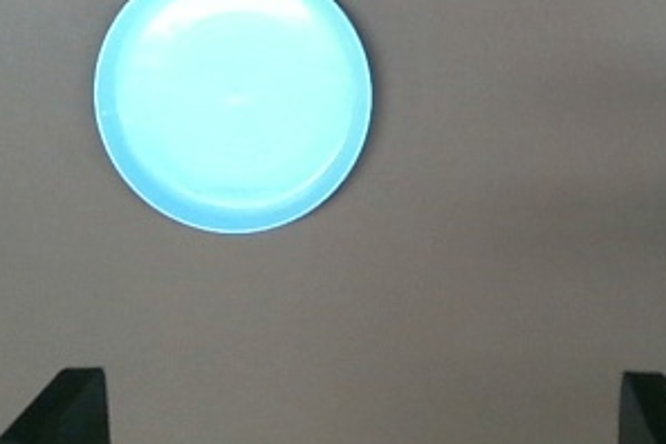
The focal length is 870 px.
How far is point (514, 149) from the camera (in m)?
0.600
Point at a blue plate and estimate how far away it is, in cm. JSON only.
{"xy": [234, 97], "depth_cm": 59.3}
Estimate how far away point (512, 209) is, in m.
0.603
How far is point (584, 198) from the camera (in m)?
0.602
